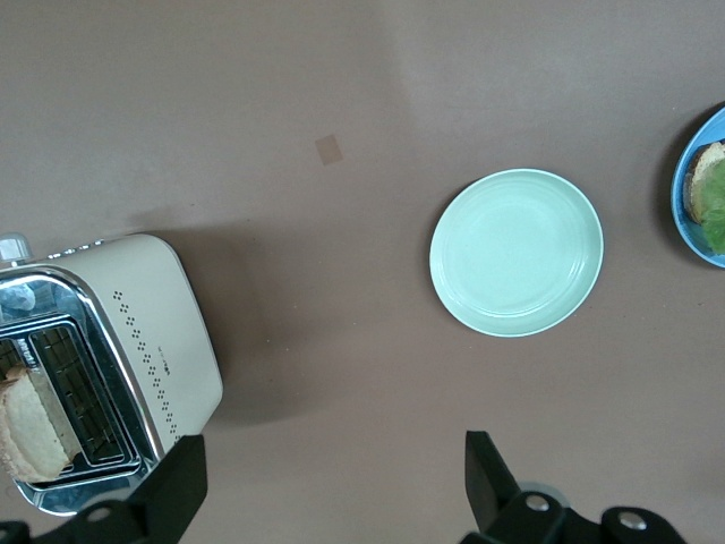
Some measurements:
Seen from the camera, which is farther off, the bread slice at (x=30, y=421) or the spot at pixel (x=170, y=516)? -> bread slice at (x=30, y=421)
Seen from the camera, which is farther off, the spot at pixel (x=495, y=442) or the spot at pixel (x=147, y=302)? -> spot at pixel (x=495, y=442)
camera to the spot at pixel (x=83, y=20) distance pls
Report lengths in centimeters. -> 47.6
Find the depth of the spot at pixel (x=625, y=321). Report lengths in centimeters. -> 54.8
